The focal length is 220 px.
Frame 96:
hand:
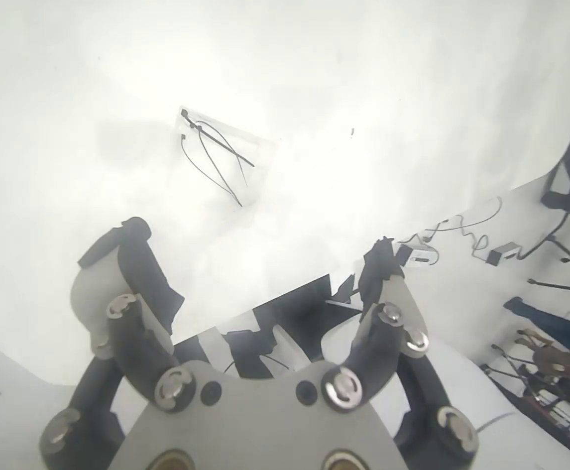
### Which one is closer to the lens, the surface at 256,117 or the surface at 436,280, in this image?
the surface at 256,117

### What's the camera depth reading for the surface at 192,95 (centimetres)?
about 20.9 cm

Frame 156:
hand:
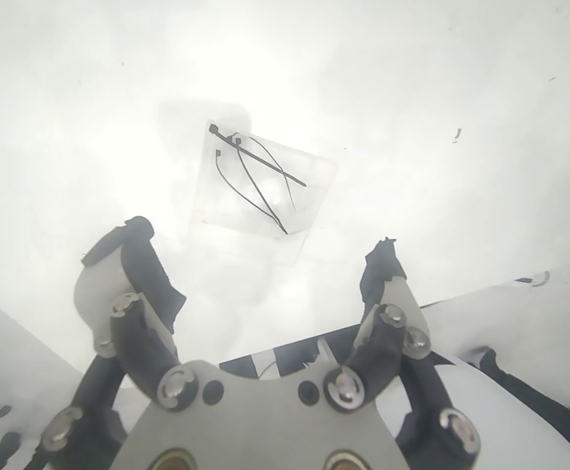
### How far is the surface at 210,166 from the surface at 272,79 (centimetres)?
about 8.2 cm

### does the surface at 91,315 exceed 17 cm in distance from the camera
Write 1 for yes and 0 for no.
0

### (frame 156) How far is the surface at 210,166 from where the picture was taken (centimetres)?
about 18.5 cm

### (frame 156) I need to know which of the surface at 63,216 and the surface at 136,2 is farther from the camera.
the surface at 63,216

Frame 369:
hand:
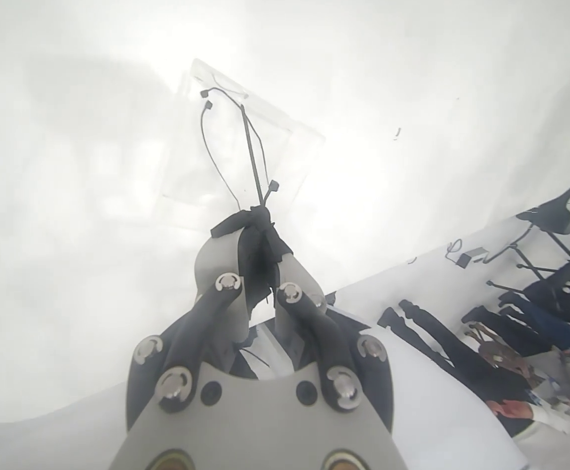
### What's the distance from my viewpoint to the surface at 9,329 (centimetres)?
about 16.2 cm

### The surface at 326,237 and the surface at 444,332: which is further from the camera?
the surface at 444,332

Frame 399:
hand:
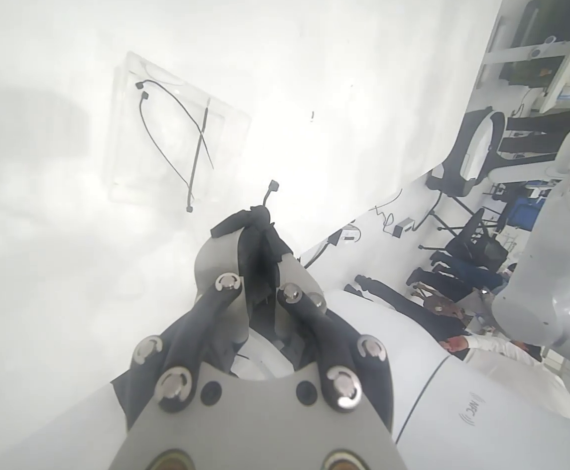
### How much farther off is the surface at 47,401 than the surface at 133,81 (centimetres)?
about 4.1 cm

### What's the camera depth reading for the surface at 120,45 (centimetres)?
about 14.7 cm

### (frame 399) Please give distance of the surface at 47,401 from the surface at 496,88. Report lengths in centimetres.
about 366.9 cm

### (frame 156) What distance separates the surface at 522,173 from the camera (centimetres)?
about 24.3 cm

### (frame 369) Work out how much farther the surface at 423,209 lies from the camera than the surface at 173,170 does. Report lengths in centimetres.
about 17.0 cm

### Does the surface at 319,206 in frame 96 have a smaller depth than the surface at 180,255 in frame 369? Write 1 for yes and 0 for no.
0

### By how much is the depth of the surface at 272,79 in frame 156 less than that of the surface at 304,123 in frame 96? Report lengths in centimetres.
10.1 cm

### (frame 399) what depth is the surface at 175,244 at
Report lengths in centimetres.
about 23.1 cm

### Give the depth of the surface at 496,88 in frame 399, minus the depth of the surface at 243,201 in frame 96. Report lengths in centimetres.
220.2 cm

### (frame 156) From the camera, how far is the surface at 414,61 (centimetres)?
about 17.8 cm

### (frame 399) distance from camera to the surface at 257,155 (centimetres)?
about 25.5 cm

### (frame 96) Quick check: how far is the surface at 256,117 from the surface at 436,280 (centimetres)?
about 215.2 cm

